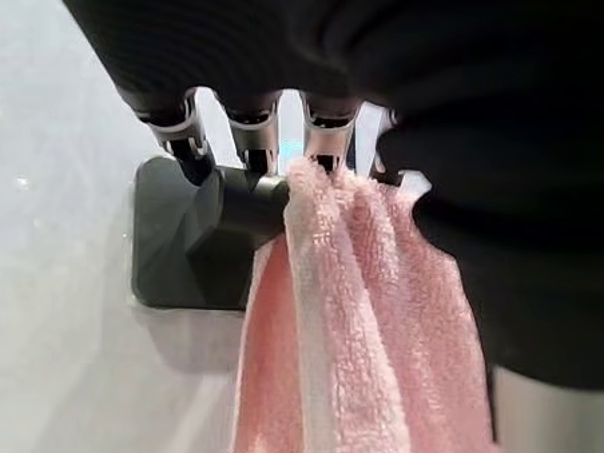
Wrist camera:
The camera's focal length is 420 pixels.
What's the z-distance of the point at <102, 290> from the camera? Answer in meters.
0.192 m
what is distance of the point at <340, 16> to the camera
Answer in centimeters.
5.9 cm
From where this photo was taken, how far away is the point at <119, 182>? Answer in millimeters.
208 mm
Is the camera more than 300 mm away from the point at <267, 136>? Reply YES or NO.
NO
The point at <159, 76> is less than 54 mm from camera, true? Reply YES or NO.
NO
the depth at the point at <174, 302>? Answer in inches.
7.8 in
